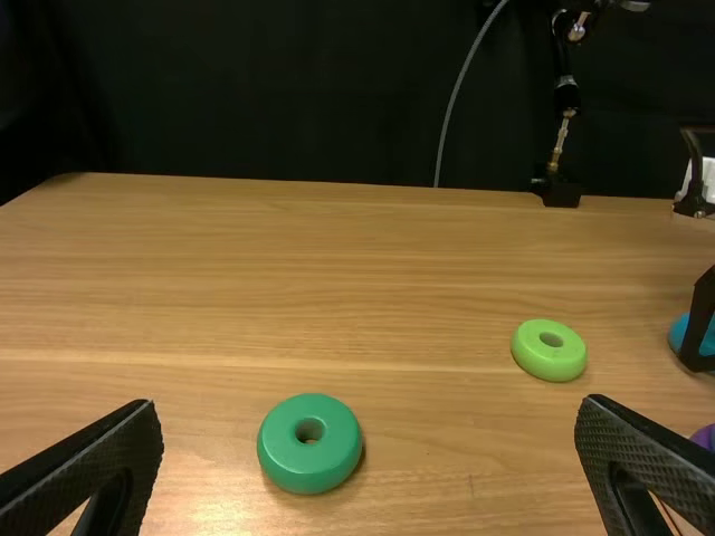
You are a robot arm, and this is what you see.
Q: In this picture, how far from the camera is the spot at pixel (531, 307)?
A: Close to 38.2cm.
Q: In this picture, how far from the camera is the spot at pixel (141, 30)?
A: Close to 60.0cm.
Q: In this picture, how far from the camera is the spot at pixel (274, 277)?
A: Close to 40.1cm.
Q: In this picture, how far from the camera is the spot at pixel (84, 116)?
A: Close to 64.4cm.
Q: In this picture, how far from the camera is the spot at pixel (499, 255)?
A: Close to 46.1cm.
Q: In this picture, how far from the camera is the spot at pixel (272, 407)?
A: Close to 27.7cm.
